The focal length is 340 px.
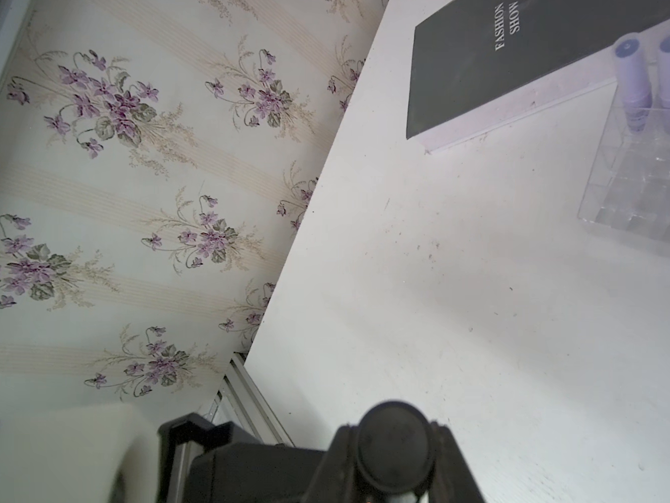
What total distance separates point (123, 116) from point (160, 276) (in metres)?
0.218

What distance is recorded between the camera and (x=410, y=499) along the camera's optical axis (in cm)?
7.8

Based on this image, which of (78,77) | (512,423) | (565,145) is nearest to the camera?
(512,423)

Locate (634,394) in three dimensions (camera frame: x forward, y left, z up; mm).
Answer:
(211, -214, -96)

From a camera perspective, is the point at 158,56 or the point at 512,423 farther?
the point at 158,56

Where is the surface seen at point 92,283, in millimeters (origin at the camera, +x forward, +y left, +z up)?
(537, 333, -42)

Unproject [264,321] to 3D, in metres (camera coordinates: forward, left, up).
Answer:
(0.617, 0.115, -0.113)

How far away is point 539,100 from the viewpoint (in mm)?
307

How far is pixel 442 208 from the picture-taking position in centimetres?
38.3

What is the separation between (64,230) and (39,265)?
49 millimetres

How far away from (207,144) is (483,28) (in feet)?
1.363

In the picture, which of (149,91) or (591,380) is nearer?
(591,380)

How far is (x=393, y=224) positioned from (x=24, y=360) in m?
0.521

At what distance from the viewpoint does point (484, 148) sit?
1.178 feet

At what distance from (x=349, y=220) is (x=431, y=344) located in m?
0.224

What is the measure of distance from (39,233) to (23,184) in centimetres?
5.8

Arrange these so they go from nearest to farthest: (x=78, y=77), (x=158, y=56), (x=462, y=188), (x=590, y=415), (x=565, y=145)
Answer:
1. (x=590, y=415)
2. (x=565, y=145)
3. (x=462, y=188)
4. (x=78, y=77)
5. (x=158, y=56)

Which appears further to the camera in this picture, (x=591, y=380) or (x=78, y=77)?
(x=78, y=77)

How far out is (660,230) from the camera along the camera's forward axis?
21.9 cm

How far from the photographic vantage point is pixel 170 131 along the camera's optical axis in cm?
52.7

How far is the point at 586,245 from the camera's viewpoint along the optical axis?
0.257 meters

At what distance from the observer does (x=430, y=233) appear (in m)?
0.386

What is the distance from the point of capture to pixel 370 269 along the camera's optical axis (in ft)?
1.472
